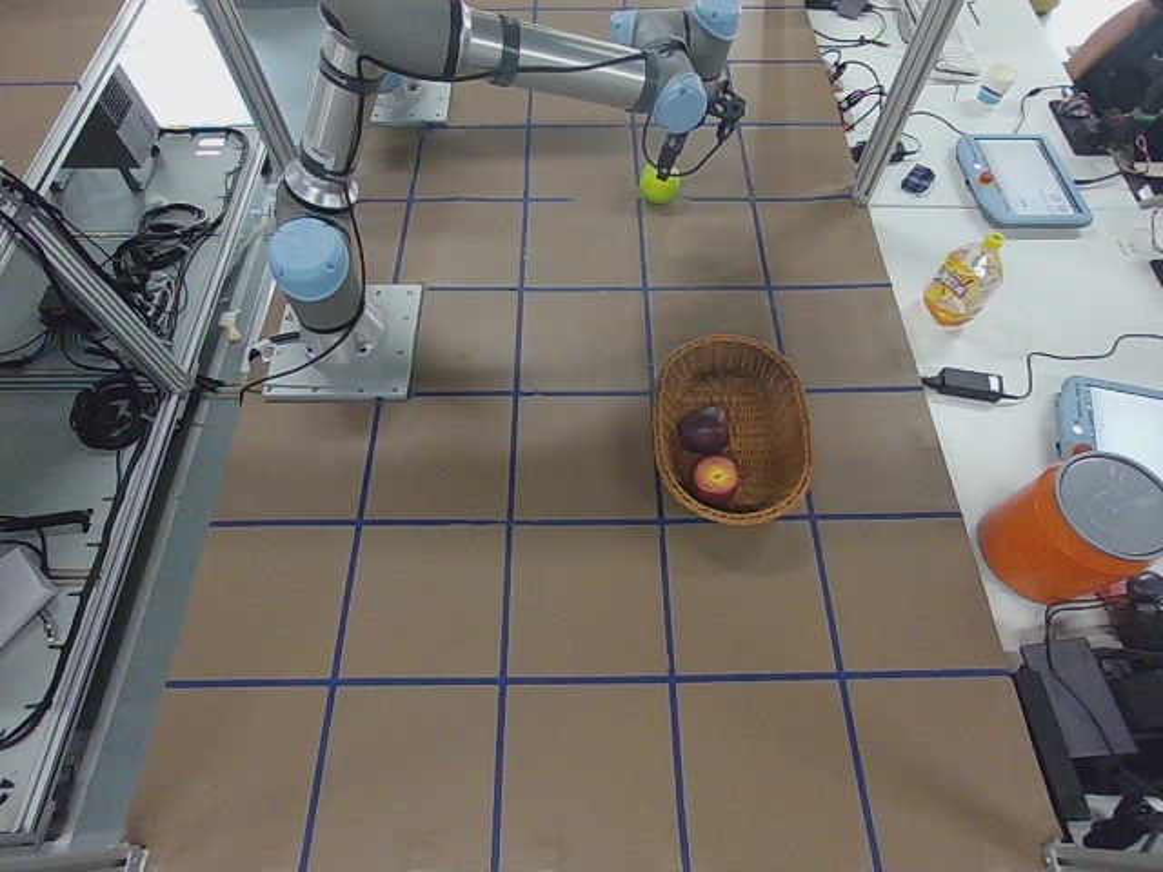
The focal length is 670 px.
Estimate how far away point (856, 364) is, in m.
1.204
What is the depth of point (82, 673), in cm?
158.3
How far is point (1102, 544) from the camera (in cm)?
90.8
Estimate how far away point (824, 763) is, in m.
0.889
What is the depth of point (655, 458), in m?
1.097
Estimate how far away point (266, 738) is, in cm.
91.1
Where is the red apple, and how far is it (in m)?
(716, 478), 1.009 m
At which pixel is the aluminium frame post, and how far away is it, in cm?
(916, 80), 117.4 cm
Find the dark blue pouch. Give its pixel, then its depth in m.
(920, 178), 1.521 m
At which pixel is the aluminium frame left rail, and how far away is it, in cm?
(88, 278), 158.7 cm
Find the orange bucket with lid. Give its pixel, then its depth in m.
(1080, 529), 0.917 m
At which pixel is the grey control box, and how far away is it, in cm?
(120, 131), 218.9 cm
